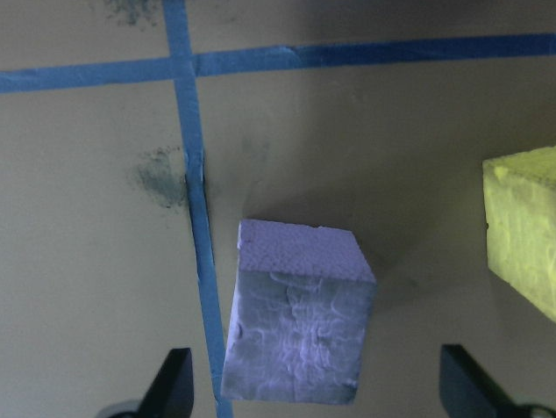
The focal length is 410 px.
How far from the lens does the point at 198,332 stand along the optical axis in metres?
0.23

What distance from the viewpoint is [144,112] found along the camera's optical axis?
19.6cm

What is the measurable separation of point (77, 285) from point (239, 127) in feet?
0.41

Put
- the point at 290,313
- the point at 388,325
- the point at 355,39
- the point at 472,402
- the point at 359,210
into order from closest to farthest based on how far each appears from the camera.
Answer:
the point at 472,402
the point at 290,313
the point at 355,39
the point at 359,210
the point at 388,325

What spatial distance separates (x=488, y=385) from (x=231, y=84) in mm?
157

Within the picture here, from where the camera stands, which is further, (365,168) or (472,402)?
(365,168)

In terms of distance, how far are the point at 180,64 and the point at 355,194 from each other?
10.7 cm

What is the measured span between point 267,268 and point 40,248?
0.13 m

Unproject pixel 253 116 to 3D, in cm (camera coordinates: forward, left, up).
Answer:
(19.7, 1.2, 4.5)

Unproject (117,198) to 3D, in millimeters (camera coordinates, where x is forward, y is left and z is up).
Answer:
(209, 82, 6)

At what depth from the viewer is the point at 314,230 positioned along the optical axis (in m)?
0.21

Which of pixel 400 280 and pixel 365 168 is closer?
pixel 365 168

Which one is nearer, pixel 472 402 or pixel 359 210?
pixel 472 402

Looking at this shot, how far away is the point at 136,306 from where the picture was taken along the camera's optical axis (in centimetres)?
22.9

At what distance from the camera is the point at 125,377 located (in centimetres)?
24.4

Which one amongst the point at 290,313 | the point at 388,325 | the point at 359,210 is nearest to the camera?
the point at 290,313

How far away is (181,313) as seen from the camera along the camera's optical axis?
23.1 centimetres

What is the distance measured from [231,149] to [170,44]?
5.5 centimetres

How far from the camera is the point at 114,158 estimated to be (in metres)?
0.20

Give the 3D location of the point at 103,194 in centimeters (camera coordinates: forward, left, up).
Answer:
(20.8, 8.9, 0.7)

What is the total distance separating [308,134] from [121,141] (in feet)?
0.30

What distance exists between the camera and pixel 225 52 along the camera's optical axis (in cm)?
18.8

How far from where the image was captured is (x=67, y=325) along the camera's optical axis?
0.23 m
